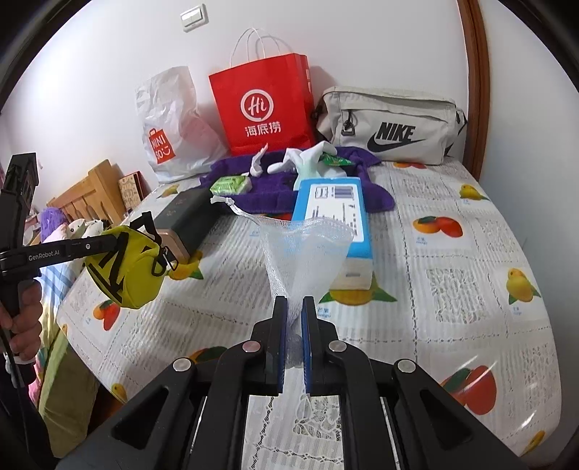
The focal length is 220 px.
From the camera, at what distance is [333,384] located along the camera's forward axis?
62 mm

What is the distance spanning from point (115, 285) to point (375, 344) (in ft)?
0.826

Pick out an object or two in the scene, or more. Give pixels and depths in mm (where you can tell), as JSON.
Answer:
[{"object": "white mesh net bag", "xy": [308, 246]}, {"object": "table", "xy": [452, 289], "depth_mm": 209}]

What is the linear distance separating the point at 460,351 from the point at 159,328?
0.345m

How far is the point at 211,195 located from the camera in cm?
35.8

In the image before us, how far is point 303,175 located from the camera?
36.0 cm

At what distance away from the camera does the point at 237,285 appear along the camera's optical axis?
26.9 cm

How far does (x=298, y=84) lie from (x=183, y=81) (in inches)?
11.53

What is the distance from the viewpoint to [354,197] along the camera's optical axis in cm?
26.9

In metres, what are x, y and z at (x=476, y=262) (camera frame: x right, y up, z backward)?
(0.247, -0.022, -0.228)

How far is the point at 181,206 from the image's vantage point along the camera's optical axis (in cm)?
32.1

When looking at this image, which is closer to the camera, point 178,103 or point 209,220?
point 209,220

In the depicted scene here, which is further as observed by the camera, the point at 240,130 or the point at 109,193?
the point at 109,193

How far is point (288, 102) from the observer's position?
43.9 centimetres

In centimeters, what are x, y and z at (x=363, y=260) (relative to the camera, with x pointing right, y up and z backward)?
(6.5, -1.3, -20.3)

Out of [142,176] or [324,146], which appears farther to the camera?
[142,176]

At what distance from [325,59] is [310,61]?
0.040m

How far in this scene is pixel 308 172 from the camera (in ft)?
1.162
